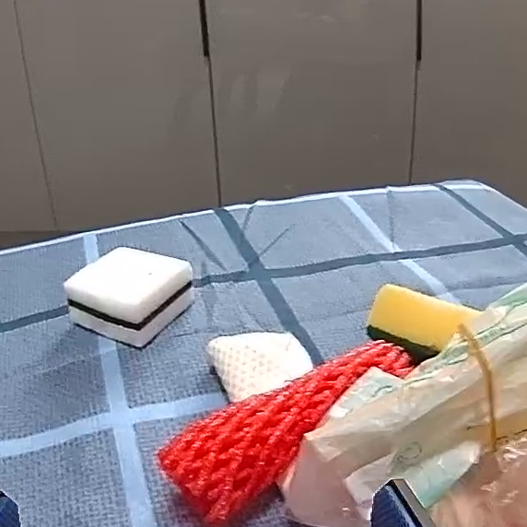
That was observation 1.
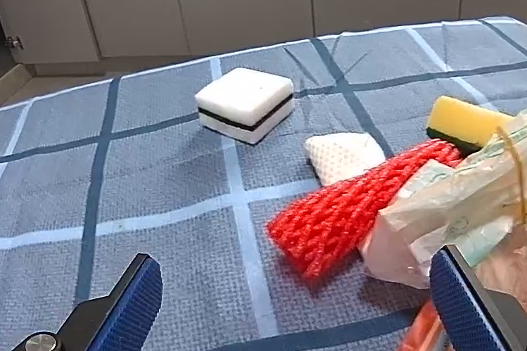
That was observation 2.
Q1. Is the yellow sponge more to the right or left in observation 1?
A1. Right.

